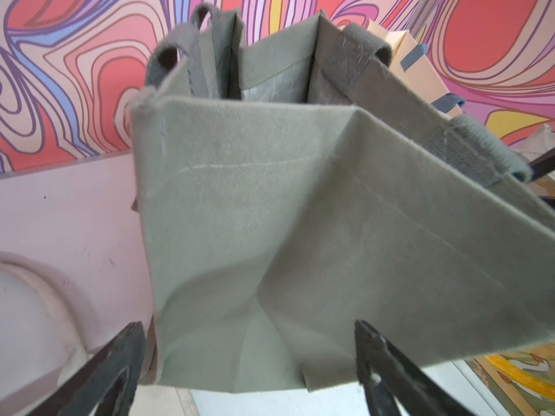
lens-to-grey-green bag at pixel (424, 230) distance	10.7 cm
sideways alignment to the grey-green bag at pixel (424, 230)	right: 8.1 cm
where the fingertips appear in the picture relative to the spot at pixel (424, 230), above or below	below
